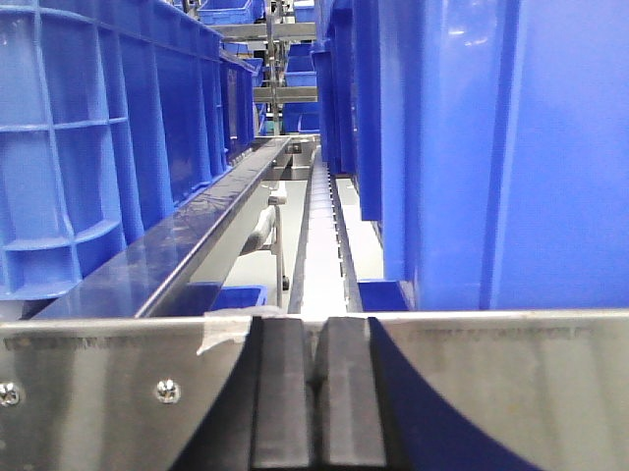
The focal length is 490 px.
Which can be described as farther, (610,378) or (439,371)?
(610,378)

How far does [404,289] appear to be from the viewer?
0.23m

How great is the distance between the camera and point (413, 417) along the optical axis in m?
0.07

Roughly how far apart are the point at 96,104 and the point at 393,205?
159 millimetres

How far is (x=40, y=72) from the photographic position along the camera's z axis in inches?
8.37

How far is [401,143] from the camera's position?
204 millimetres

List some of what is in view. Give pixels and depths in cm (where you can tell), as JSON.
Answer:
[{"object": "steel rail", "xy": [118, 392], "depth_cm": 12.2}, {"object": "roller track", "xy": [319, 235]}]

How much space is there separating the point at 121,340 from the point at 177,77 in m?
0.32

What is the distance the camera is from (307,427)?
77 mm

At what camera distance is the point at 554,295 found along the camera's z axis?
194 mm

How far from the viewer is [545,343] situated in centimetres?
16.1

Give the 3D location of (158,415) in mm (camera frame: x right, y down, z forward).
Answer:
(-43, 55, 138)

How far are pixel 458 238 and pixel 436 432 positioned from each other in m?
0.13

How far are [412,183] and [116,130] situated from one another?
6.81 inches

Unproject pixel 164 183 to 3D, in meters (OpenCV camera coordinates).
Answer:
(-0.106, -0.027, 0.351)

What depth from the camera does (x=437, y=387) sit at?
0.14 meters

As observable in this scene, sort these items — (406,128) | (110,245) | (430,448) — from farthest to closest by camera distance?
(110,245) > (406,128) > (430,448)

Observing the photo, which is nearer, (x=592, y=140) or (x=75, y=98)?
(x=592, y=140)
